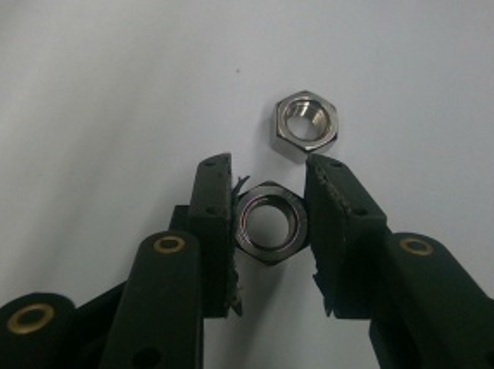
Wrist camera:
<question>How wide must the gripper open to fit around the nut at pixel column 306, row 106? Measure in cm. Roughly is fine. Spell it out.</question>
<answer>two centimetres</answer>
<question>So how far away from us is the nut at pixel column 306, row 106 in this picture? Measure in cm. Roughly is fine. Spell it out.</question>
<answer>thirteen centimetres</answer>
